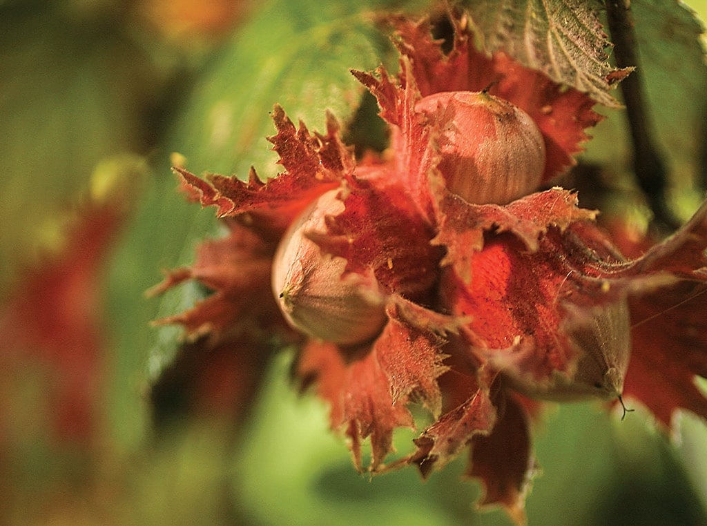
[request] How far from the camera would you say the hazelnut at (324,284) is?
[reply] 12.5 cm.
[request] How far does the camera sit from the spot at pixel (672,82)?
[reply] 14.5 cm.
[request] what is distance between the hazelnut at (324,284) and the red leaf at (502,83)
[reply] 3.4 cm.
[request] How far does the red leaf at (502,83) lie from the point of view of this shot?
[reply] 13.1 cm.
